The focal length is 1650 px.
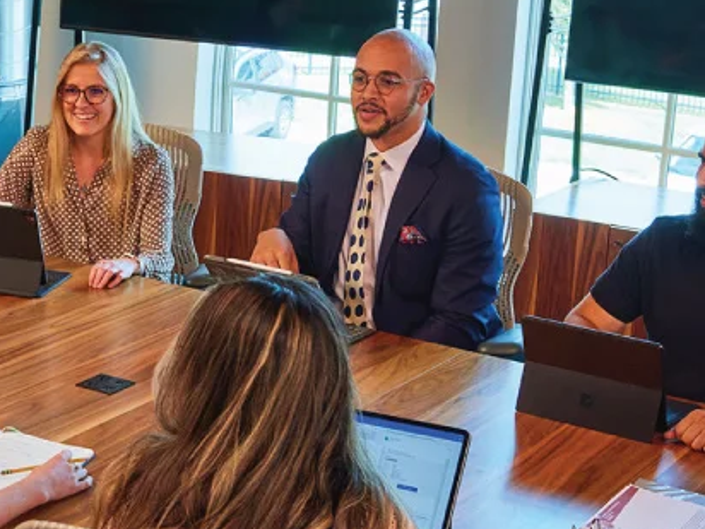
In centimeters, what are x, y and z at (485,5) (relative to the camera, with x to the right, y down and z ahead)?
(48, -95, 615)

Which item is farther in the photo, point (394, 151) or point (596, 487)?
point (394, 151)

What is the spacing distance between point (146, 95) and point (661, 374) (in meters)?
4.51

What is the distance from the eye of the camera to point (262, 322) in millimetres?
2051

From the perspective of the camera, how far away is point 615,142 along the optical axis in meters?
6.34

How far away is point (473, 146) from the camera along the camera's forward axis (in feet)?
20.7

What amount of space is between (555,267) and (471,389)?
2.08 metres

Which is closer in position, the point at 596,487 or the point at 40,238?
the point at 596,487

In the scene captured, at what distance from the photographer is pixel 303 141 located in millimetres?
6806

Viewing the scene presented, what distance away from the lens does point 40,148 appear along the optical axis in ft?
14.1

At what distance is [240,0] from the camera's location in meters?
5.84

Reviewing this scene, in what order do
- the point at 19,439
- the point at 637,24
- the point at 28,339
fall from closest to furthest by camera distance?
the point at 19,439 → the point at 28,339 → the point at 637,24

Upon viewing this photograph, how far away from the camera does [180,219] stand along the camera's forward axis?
4.58 metres

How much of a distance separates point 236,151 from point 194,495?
422 cm

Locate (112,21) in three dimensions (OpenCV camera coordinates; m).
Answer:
(-0.88, -0.89, 6.02)

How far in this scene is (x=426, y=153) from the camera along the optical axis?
4.08m

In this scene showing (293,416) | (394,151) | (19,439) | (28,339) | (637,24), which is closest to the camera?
(293,416)

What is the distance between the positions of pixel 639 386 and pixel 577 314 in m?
0.58

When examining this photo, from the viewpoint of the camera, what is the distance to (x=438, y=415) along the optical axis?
3.18m

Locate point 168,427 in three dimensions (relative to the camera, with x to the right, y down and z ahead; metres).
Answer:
(-0.24, 0.21, 2.09)

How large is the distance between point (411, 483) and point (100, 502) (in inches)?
23.7

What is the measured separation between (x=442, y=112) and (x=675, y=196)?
103 centimetres

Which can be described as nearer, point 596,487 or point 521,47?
point 596,487
